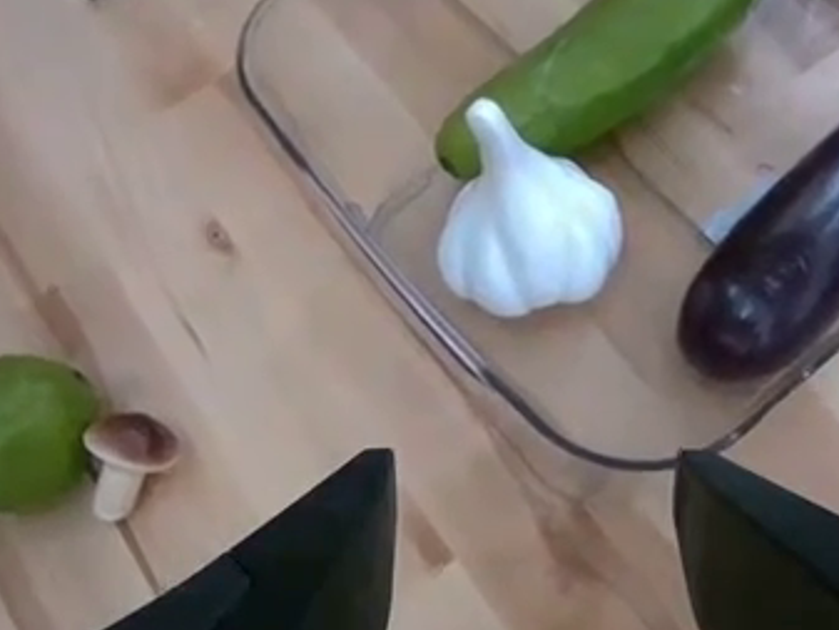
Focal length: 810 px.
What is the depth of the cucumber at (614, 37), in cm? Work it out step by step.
True span ≈ 4.3 cm
Opposite edges: (588, 4), (662, 98)
Span in pixels = √((662 − 588)² + (98 − 4)²) = 120 px
Distance from the camera = focal length × true span ÷ span in pixels = 810 × 4.3 ÷ 120 = 29.0 cm
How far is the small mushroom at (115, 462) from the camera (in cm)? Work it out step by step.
True span ≈ 3.0 cm
Opposite edges: (94, 486), (156, 418)
Span in pixels = √((156 − 94)² + (486 − 418)²) = 92 px
Distance from the camera = focal length × true span ÷ span in pixels = 810 × 3.0 ÷ 92 = 26.4 cm
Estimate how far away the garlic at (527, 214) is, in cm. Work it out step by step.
True span ≈ 5.6 cm
Opposite edges: (453, 199), (621, 234)
Span in pixels = √((621 − 453)² + (234 − 199)²) = 172 px
Distance from the camera = focal length × true span ÷ span in pixels = 810 × 5.6 ÷ 172 = 26.4 cm
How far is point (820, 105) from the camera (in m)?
0.32
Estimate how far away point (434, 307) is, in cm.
29.6
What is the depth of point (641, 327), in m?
0.29
